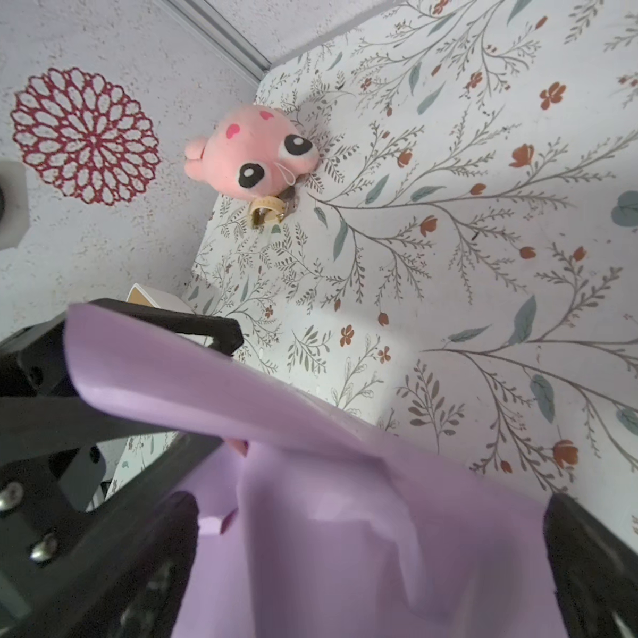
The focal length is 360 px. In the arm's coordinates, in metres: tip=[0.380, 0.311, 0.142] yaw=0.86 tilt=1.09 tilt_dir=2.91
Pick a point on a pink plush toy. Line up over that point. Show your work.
Pink plush toy: at (256, 153)
Where the gripper would land: (529, 500)
Error right in the picture ≈ -0.194 m
Error up in the picture ≈ 0.299 m
Picture right, in the arm's axes = (cos(yaw), sin(yaw)) = (cos(0.86), sin(0.86)) = (0.652, 0.758)
Picture up, in the arm's axes = (-sin(yaw), cos(yaw)) = (-0.758, 0.652)
Move = error right * picture right + error up * picture up = -0.194 * (0.652, 0.758) + 0.299 * (-0.758, 0.652) = (-0.353, 0.048) m
Goal = tip + move = (0.380, 0.311) + (-0.353, 0.048) = (0.027, 0.359) m
Length of the move = sqrt((-0.353)^2 + 0.048^2) = 0.356 m
Lined up already (within 0.02 m)? 0.356 >= 0.02, so no
